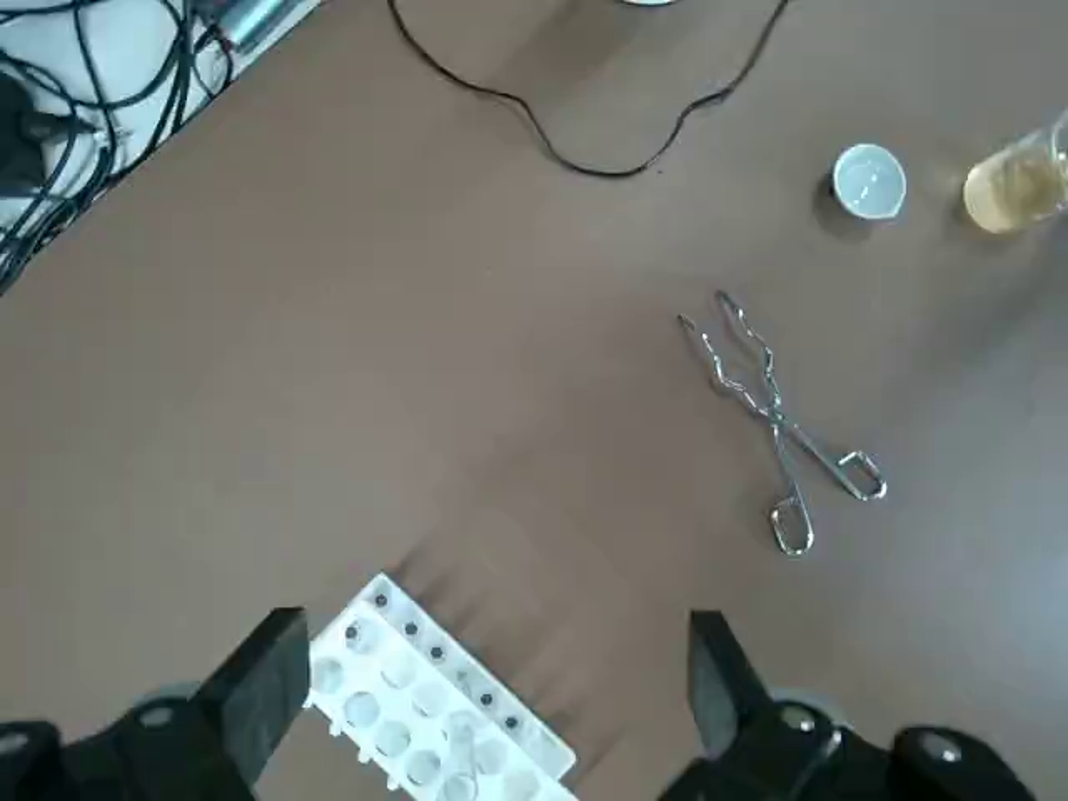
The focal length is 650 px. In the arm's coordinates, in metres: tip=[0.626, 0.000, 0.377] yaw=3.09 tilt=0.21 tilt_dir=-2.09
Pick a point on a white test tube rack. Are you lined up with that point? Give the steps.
White test tube rack: at (439, 701)
Spot straight below the gripper: (490, 500)
Gap right in the picture ≈ -0.034 m
Gap up in the picture ≈ -0.126 m
Picture right, in the arm's axes = (cos(yaw), sin(yaw)) = (cos(3.09), sin(3.09)) = (-0.999, 0.052)
Picture up, in the arm's axes = (-sin(yaw), cos(yaw)) = (-0.052, -0.999)
Move = gap right × picture right + gap up × picture up = -0.034 × (-0.999, 0.052) + (-0.126) × (-0.052, -0.999) = (0.041, 0.124) m
New position = tip + move = (0.626, 0.000) + (0.041, 0.124) = (0.667, 0.124) m
Distance to move = √(0.041² + 0.124²) = 0.131 m
Lined up (within 0.02 m)? 0.131 ≥ 0.02, so no
